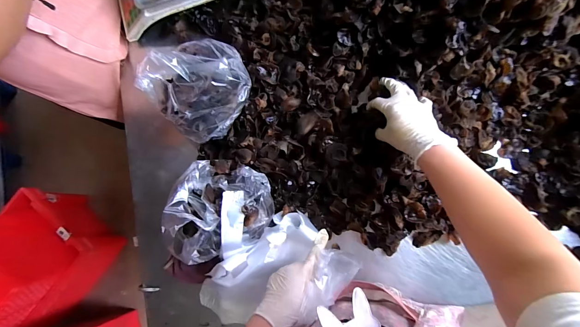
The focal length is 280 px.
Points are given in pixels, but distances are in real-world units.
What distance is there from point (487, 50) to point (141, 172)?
2.253ft

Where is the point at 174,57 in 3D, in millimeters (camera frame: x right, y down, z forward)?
(-199, -180, 488)

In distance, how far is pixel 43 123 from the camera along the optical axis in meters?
1.412

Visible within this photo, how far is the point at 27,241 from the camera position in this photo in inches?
39.02

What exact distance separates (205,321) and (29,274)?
2.858 feet

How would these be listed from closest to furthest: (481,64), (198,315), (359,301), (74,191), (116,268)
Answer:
(359,301) → (481,64) → (198,315) → (116,268) → (74,191)

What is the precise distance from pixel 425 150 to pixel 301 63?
0.886 ft

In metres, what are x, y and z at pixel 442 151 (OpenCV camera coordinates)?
(0.208, -0.016, 0.388)

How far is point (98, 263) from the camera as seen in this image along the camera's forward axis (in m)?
1.192

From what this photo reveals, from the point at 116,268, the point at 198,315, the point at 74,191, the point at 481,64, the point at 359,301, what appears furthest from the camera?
the point at 74,191

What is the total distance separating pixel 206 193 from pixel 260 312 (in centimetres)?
21.4

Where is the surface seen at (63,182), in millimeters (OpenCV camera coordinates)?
(-1198, 101, 1486)

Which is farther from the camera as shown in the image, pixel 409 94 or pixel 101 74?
pixel 101 74

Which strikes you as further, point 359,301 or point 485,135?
point 485,135

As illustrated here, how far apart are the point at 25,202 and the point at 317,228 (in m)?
1.259

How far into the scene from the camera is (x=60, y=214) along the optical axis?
3.732ft

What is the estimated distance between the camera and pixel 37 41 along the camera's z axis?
1.617 ft

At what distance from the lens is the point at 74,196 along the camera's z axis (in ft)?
4.056

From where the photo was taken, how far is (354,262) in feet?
1.538

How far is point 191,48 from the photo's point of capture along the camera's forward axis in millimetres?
544

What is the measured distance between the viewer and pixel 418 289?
521 mm

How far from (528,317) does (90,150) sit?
6.131 ft

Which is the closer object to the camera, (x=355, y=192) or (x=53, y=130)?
(x=355, y=192)
